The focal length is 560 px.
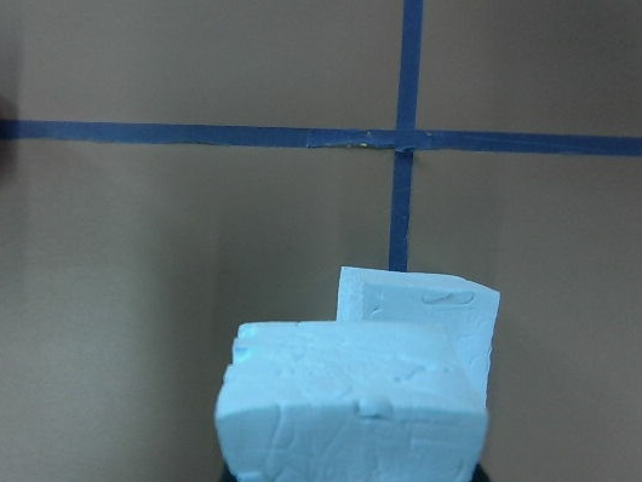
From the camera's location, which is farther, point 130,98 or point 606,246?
point 606,246

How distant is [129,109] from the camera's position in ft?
0.914

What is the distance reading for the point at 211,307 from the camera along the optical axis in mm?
289

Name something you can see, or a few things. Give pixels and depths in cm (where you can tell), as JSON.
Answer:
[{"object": "resting block", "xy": [431, 314]}, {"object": "held block", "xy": [350, 447], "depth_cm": 12.0}]

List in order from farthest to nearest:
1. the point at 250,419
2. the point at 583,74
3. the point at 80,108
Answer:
the point at 583,74 → the point at 80,108 → the point at 250,419

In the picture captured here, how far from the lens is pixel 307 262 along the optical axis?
0.292 metres

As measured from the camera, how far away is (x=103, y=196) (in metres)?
0.280

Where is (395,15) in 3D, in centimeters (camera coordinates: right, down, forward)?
(3.7, -11.4, 28.7)

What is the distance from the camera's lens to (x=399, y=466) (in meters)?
0.120

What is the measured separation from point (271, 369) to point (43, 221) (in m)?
0.200

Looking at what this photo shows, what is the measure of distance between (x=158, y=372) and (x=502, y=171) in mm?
208

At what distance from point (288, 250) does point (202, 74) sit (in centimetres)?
9.8

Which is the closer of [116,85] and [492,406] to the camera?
[116,85]

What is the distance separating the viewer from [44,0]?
272 mm

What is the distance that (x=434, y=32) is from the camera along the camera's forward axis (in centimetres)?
28.9

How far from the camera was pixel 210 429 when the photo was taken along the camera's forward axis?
0.293 m

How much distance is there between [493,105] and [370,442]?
22.2cm

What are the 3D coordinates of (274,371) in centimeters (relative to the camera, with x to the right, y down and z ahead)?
(-1.1, 3.0, 13.0)
